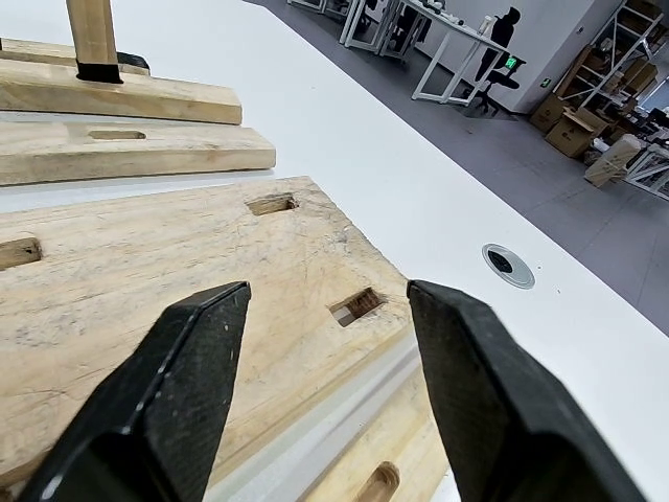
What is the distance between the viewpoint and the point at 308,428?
14.8 cm

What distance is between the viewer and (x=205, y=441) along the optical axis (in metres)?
0.069

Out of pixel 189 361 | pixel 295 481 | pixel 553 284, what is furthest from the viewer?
pixel 553 284

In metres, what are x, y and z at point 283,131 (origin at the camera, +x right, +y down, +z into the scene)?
(-0.051, -0.147, 0.336)

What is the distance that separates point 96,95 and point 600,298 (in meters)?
0.488

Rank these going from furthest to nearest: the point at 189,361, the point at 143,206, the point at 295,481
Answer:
the point at 143,206 > the point at 295,481 > the point at 189,361

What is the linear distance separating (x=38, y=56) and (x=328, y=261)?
28.6cm

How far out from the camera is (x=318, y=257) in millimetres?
189

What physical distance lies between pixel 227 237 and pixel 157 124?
0.411 feet

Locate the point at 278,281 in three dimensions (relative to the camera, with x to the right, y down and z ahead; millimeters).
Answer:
(-28, 6, 165)

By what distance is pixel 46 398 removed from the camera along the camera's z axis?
0.104 meters

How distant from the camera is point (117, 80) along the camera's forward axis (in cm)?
22.9

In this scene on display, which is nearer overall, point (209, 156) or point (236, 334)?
point (236, 334)

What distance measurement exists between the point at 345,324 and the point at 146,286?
3.75 inches

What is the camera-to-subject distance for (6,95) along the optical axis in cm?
19.4

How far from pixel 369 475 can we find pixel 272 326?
74 millimetres

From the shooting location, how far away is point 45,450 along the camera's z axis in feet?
0.313

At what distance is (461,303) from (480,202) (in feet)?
1.199

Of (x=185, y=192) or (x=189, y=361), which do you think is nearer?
(x=189, y=361)

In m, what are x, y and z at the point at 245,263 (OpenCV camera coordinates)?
(-0.045, -0.004, 0.166)

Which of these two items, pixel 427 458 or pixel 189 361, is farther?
pixel 427 458

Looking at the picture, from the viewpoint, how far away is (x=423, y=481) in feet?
0.457

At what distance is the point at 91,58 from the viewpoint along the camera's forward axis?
0.210 metres
